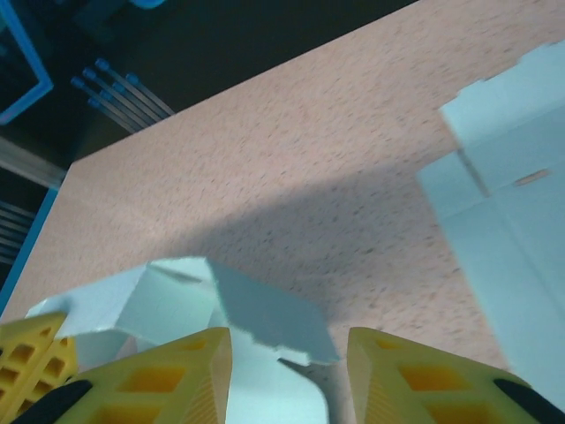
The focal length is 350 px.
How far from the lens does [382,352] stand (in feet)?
0.249

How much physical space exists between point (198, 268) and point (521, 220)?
0.680ft

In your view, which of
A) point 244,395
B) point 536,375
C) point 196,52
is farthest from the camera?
point 196,52

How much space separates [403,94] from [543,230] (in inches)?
6.90

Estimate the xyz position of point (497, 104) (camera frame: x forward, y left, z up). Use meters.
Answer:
(0.260, -0.162, 0.084)

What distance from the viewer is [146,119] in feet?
2.001

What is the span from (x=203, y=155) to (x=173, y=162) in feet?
0.216

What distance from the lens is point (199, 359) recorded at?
7.0 centimetres

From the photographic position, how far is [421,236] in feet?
0.849

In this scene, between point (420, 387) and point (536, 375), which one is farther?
point (536, 375)

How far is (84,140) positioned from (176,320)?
651 millimetres

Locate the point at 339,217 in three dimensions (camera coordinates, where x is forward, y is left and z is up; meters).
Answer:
(0.307, -0.049, -0.002)

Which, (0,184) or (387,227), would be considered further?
(0,184)

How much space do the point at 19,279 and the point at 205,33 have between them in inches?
22.99

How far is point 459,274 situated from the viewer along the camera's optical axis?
0.233 m

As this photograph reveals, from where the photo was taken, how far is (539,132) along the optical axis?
24.2 centimetres

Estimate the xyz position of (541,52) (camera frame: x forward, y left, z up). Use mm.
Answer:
(248, -187, 118)

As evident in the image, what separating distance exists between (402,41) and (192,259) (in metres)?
0.326

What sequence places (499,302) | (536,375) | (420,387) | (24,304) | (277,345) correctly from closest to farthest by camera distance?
(420,387)
(277,345)
(536,375)
(499,302)
(24,304)

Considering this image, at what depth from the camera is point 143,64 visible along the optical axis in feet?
1.647

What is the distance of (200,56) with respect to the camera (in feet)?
1.561

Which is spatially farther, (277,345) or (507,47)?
(507,47)

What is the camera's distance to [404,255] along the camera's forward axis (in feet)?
0.851
